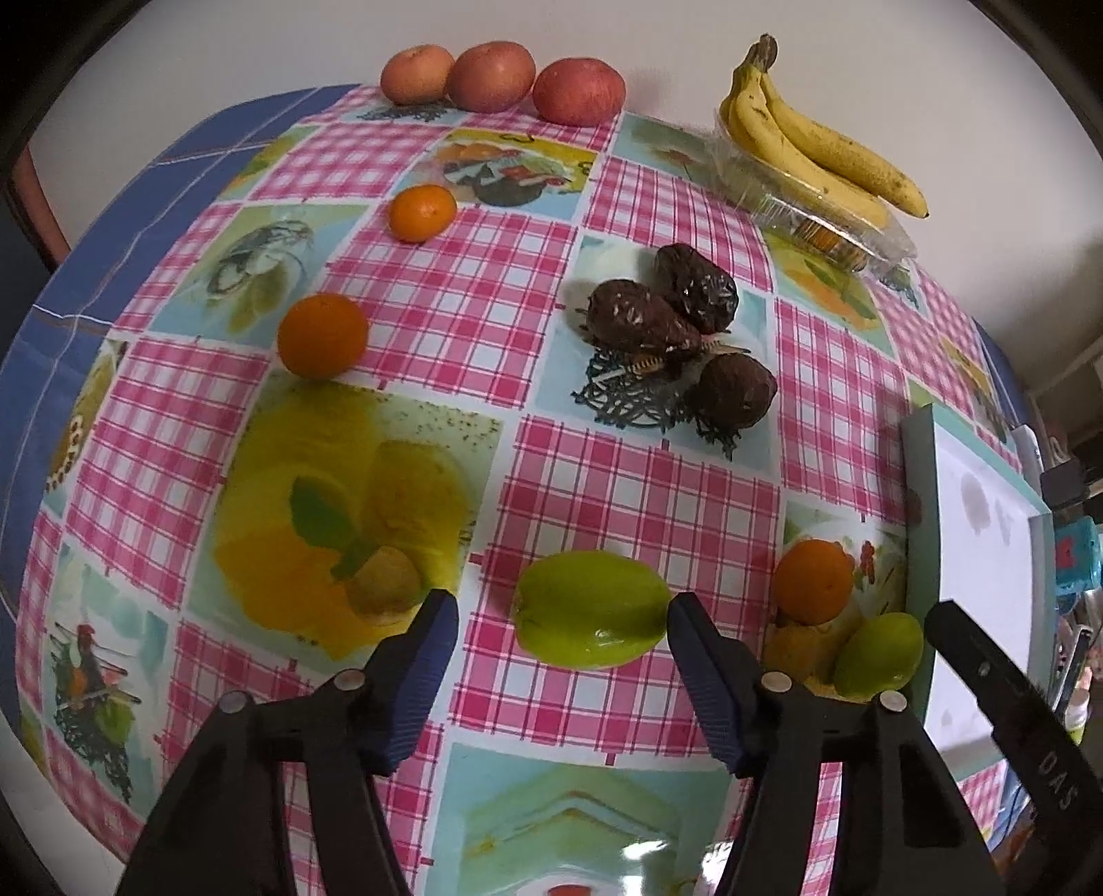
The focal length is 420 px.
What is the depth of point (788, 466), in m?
0.18
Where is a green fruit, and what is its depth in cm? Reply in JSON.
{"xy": [584, 608], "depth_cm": 11.5}
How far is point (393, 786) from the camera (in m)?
0.12
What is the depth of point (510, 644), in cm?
14.1
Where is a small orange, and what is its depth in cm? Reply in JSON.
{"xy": [323, 331], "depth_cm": 13.8}
